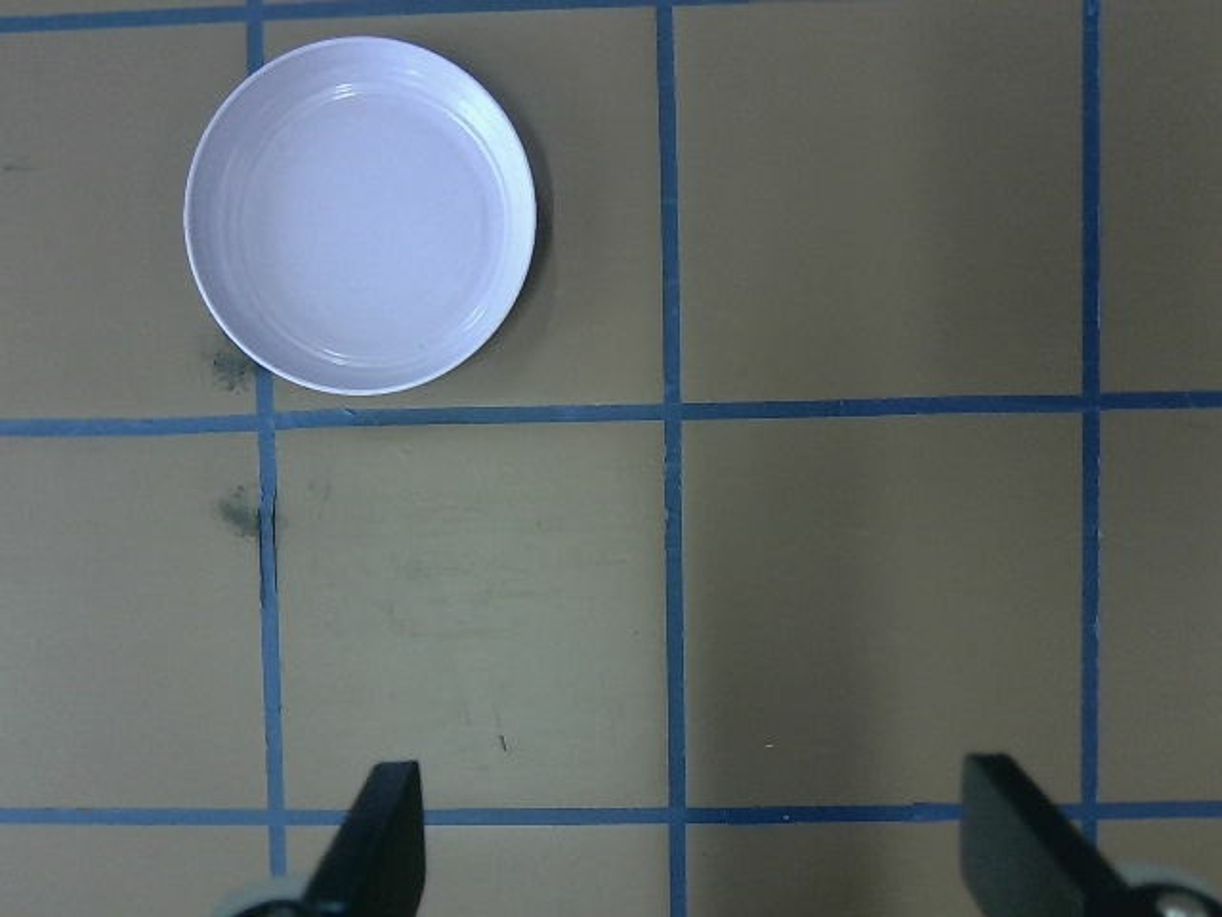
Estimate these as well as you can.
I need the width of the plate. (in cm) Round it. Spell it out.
twenty centimetres
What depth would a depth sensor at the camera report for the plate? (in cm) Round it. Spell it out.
fifty-one centimetres
